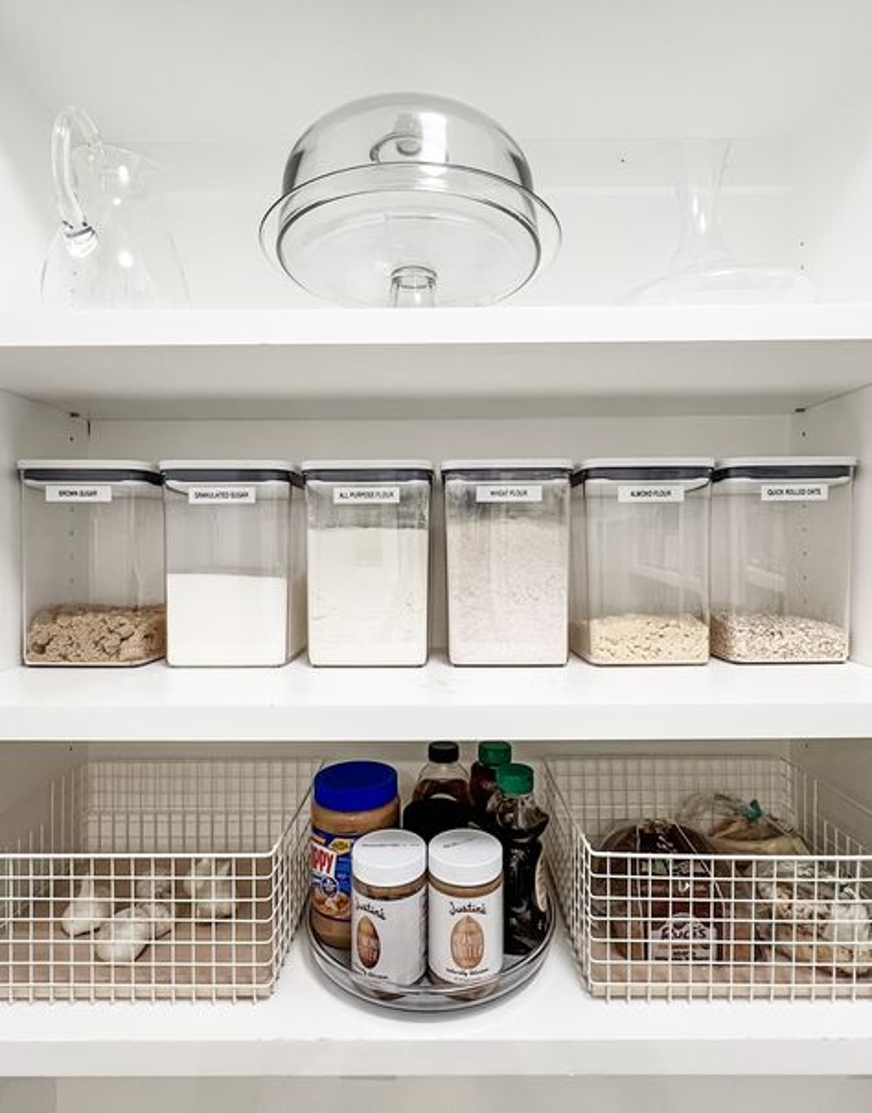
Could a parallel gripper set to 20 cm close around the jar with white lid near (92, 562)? yes
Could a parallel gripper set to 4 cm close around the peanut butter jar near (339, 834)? no
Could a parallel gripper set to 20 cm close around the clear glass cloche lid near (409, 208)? no
